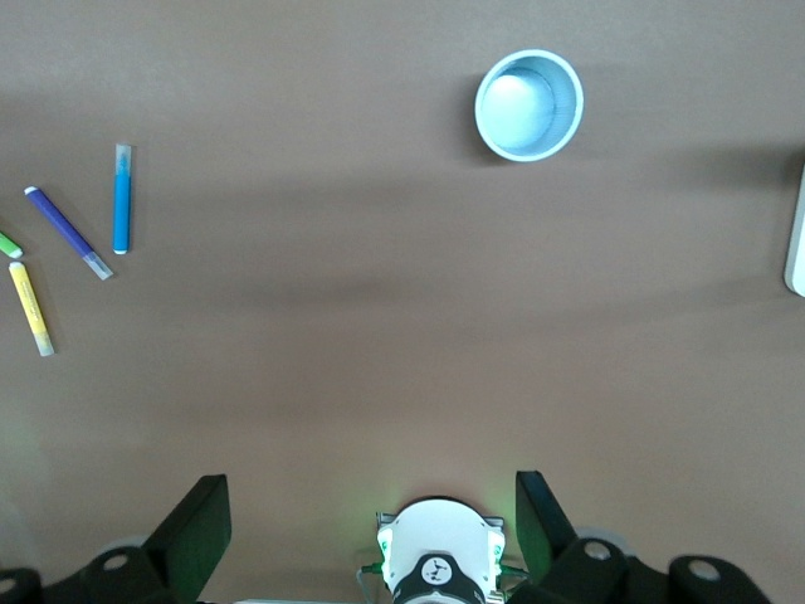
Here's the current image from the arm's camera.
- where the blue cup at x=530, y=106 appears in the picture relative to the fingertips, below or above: Above.
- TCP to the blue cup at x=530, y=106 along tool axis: 0.360 m.
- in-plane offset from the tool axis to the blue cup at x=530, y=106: 0.142 m to the right and 0.222 m up.
